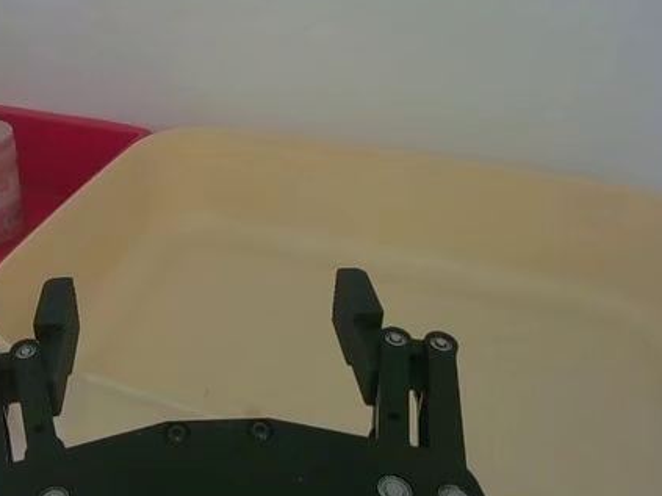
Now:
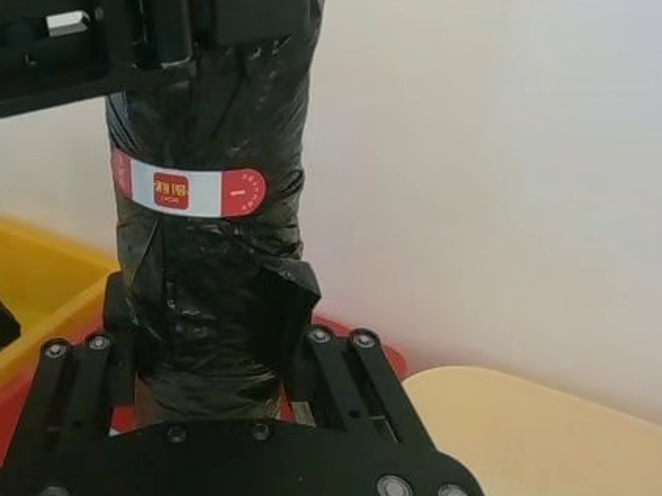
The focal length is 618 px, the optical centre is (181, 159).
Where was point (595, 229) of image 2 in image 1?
[262, 8]
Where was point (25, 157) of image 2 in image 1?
out of view
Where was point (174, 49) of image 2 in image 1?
moved
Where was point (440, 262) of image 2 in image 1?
[168, 55]
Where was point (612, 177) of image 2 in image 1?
out of view
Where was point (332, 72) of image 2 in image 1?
out of view
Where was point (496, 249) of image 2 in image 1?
[204, 37]
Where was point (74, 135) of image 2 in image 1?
out of view
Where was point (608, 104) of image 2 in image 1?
out of view
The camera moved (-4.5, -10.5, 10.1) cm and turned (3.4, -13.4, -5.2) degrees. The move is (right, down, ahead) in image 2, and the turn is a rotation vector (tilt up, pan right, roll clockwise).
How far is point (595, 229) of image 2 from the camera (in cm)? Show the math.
In image 1: (262, 8)
Lens distortion: small
With the camera's turn undone = (262, 8) rotated by (-3.4, 13.4, 5.2) degrees = (427, 53)
Shift in y = 53 - 229 = -176 px
Pixels from centre = 53 - 159 = -106 px
Depth = (focal length * move down - pixels from centre * move ahead) / shift = (618 * (-10.5) - (-106) * 10.1) / (-176) = (-6489 - (-1070.6)) / (-176) = -5418.4 / (-176) = 30.8 cm
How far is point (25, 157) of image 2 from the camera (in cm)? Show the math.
In image 1: out of view, so can't triangulate
Depth: about 49.1 cm
